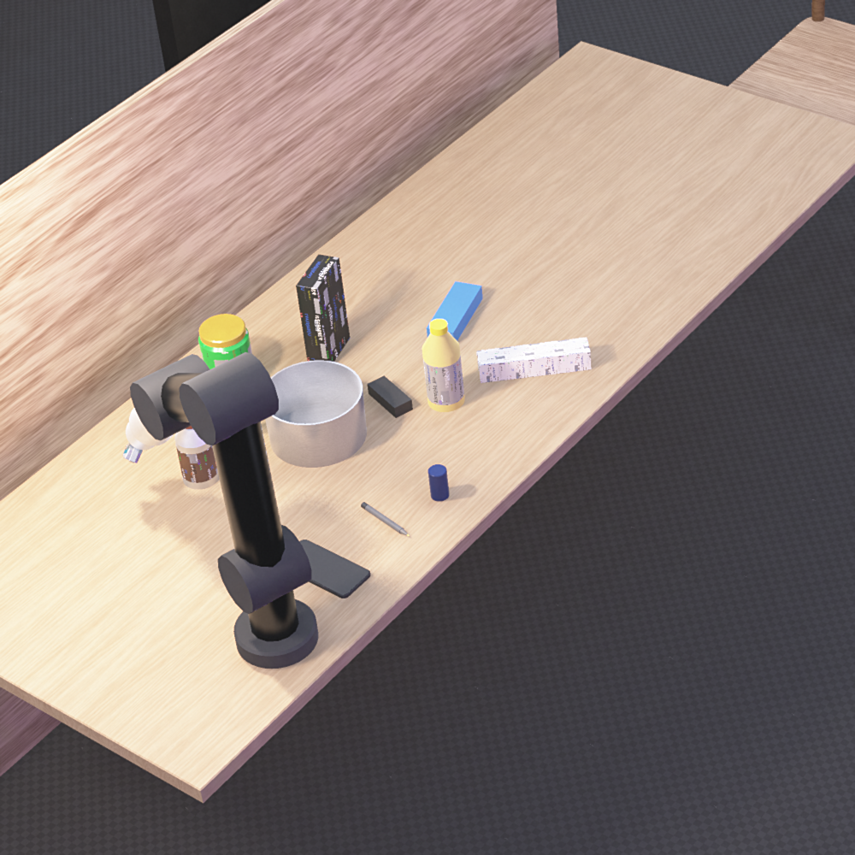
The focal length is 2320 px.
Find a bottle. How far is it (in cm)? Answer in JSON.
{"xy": [196, 460], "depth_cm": 379.3}
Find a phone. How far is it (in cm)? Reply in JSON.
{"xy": [333, 570], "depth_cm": 364.4}
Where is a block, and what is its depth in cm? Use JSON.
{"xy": [458, 307], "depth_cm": 410.8}
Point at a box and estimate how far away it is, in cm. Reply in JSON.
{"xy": [323, 309], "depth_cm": 397.8}
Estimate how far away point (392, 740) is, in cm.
420.9
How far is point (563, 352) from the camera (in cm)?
396.6
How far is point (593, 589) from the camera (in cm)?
446.3
